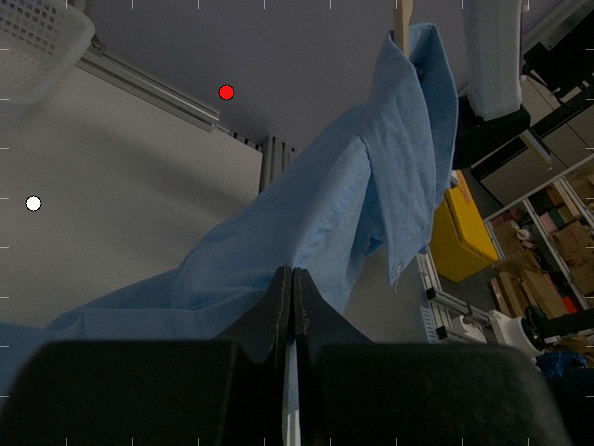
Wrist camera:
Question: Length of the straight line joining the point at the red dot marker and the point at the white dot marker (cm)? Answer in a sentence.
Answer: The distance from the point at the red dot marker to the point at the white dot marker is 46.6 cm.

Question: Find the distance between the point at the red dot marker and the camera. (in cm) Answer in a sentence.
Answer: Along the camera's viewing axis, the point at the red dot marker is 80.8 cm out.

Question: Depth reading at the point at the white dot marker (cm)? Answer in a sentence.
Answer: The distance between the lens and the point at the white dot marker is 48.1 cm.

